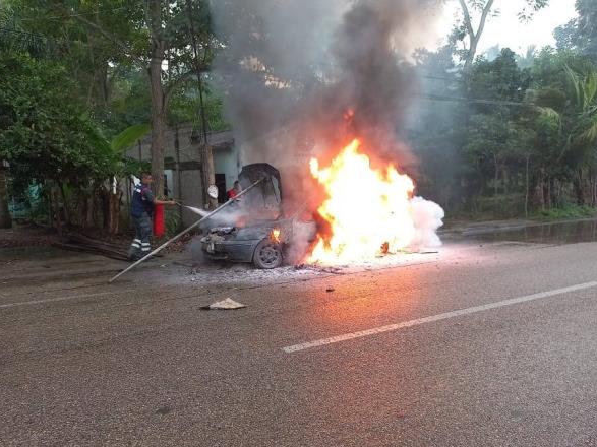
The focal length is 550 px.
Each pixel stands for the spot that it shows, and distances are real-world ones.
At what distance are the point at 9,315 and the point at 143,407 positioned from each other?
11.1 feet

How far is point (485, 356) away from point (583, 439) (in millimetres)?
1307

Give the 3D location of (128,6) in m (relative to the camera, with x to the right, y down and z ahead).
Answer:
(-3.80, -4.87, 12.35)

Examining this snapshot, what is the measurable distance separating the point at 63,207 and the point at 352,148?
971 cm

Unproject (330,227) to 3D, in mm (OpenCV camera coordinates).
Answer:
(547, 62, 9418)

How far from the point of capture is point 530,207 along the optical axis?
19.4 m

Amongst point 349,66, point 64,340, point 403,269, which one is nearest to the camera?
point 64,340

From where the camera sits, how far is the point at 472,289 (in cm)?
677

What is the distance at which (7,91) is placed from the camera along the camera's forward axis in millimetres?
9570

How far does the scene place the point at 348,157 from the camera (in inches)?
395

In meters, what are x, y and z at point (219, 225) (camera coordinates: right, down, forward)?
(-1.38, 0.03, 9.59)

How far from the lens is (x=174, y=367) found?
4.10 metres

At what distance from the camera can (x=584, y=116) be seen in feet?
58.8

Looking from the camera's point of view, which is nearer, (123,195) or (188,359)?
(188,359)

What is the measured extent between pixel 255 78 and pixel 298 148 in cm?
185

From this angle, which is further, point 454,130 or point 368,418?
point 454,130

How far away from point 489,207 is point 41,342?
16.4 meters

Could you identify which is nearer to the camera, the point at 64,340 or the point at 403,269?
the point at 64,340

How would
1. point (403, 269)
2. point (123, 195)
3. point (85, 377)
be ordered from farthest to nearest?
point (123, 195) → point (403, 269) → point (85, 377)

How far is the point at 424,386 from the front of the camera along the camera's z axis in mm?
3633

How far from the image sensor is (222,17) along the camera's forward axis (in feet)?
37.9

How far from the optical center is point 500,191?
62.3ft

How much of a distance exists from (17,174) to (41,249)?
167 centimetres
